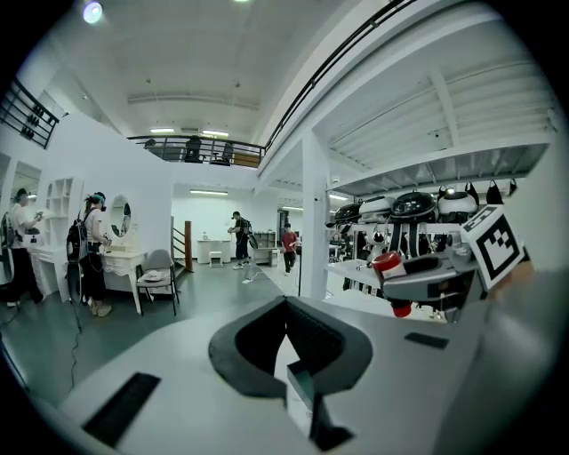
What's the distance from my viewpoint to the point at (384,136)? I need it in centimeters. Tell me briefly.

The point at (384,136) is at a depth of 153.9 centimeters.

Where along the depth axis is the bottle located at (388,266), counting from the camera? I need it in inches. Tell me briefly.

The bottle located at (388,266) has a depth from the camera of 6.1 inches.

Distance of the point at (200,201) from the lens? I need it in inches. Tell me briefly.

In camera coordinates, the point at (200,201) has a depth of 156.4 inches.

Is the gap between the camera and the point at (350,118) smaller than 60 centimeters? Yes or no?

no

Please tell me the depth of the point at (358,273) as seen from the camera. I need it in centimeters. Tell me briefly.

The range from the camera to the point at (358,273) is 103.8 centimeters.

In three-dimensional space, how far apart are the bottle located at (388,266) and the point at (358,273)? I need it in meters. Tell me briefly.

The Euclidean distance from the bottle located at (388,266) to the point at (358,273) measures 1.069 meters.

